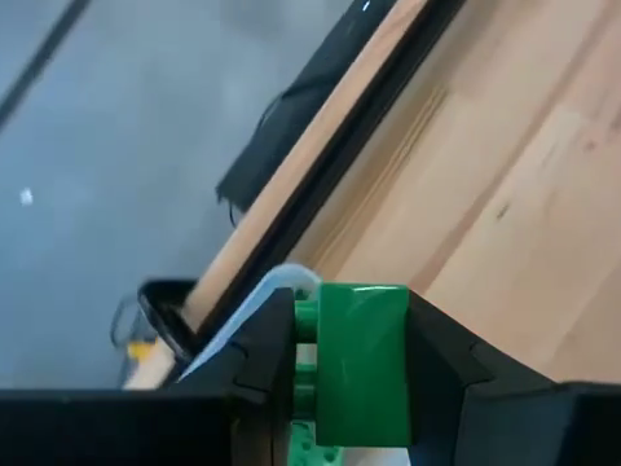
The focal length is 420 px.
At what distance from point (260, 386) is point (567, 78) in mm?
328

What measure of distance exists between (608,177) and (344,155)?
7.02 inches

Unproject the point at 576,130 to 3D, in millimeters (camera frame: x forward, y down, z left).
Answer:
(290, -71, -183)

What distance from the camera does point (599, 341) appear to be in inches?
10.57

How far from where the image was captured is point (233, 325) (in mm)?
250

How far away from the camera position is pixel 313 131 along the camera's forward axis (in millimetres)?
314

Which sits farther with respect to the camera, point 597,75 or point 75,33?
point 75,33

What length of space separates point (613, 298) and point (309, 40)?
1186 millimetres

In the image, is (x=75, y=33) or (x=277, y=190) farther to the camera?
(x=75, y=33)

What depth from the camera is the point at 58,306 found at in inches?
51.58

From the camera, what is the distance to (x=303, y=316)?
0.09 meters

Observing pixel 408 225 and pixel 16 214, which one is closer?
pixel 408 225

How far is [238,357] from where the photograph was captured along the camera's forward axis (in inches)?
2.68

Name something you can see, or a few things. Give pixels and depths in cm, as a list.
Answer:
- green block (361,363): 9.0 cm

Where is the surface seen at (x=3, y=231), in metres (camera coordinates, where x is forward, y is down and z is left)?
(1.392, -0.007, 1.040)

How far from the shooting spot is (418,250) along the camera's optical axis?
29.7 centimetres

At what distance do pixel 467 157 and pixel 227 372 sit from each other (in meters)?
0.28

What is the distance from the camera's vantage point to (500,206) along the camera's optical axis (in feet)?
0.96
